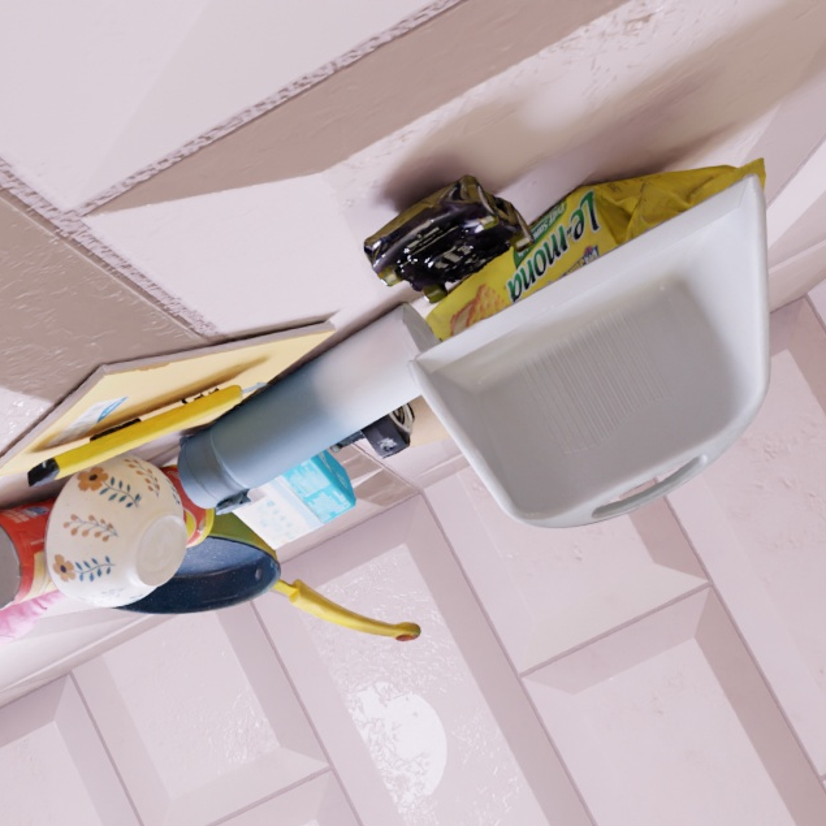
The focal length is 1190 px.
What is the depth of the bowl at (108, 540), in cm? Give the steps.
Edges: (117, 458), (117, 607)
Physical size across the view ≈ 10.7 cm
Size in pixels = 607 - 458 = 149 px
Depth = focal length · physical size / size in pixels = 1190 · 10.7 / 149 = 85.5 cm
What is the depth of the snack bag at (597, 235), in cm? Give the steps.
Edges: (430, 325), (761, 159)
Physical size across the view ≈ 26.8 cm
Size in pixels = √((761 - 430)² + (325 - 159)²) = 370 px
Depth = focal length · physical size / size in pixels = 1190 · 26.8 / 370 = 86.2 cm
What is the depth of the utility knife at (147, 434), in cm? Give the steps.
Edges: (27, 477), (244, 391)
Physical size across the view ≈ 14.6 cm
Size in pixels = √((244 - 27)² + (477 - 391)²) = 233 px
Depth = focal length · physical size / size in pixels = 1190 · 14.6 / 233 = 74.6 cm
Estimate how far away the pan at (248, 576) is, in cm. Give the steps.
Edges: (132, 604), (421, 633)
Physical size across the view ≈ 28.0 cm
Size in pixels = √((421 - 132)² + (633 - 604)²) = 290 px
Depth = focal length · physical size / size in pixels = 1190 · 28.0 / 290 = 114.9 cm
